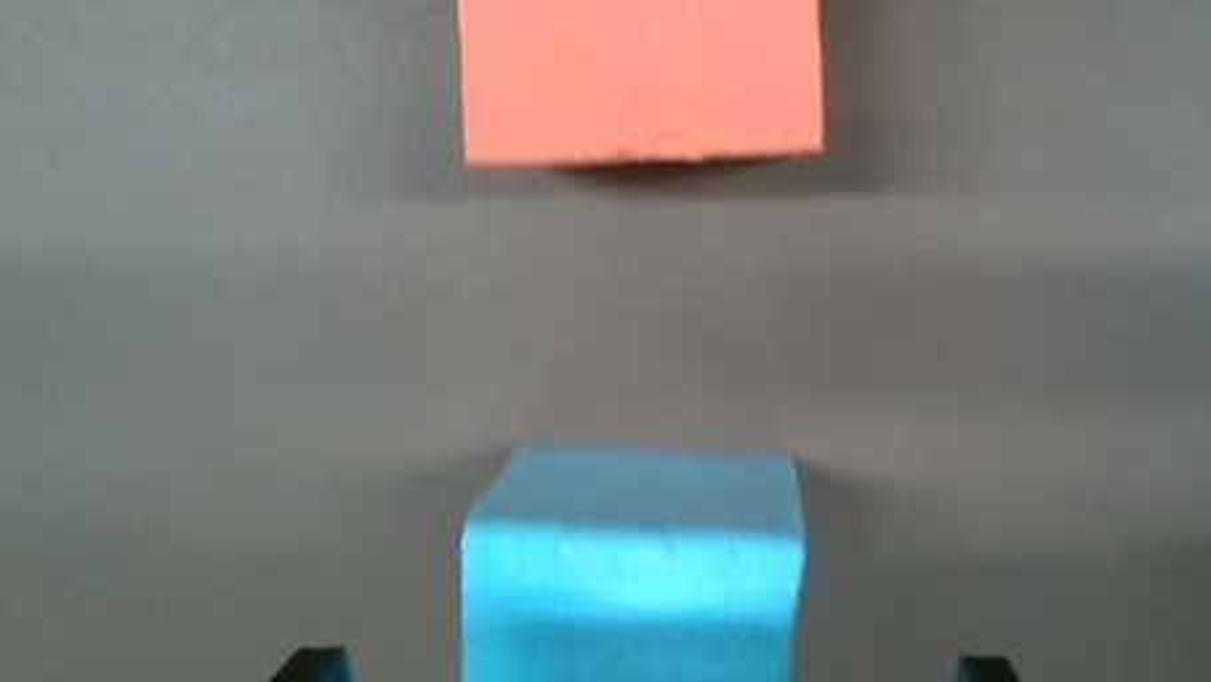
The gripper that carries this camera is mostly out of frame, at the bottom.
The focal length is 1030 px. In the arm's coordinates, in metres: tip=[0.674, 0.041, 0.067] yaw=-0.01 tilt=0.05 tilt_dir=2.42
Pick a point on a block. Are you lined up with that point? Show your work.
Block: pixel (632, 576)
Where the gripper would land: (670, 639)
Error right in the image ≈ -0.006 m
Error up in the image ≈ 0.011 m
Image right, in the arm's axes = (cos(yaw), sin(yaw)) = (cos(-0.01), sin(-0.01)) = (1.000, -0.010)
Image up, in the arm's axes = (-sin(yaw), cos(yaw)) = (0.010, 1.000)
Move = error right × image right + error up × image up = -0.006 × (1.000, -0.010) + 0.011 × (0.010, 1.000) = (-0.006, 0.011) m
Target = tip + move = (0.674, 0.041) + (-0.006, 0.011) = (0.668, 0.052) m
Distance to move = √((-0.006)² + 0.011²) = 0.013 m
Lined up (within 0.02 m)? 0.013 < 0.02, so yes
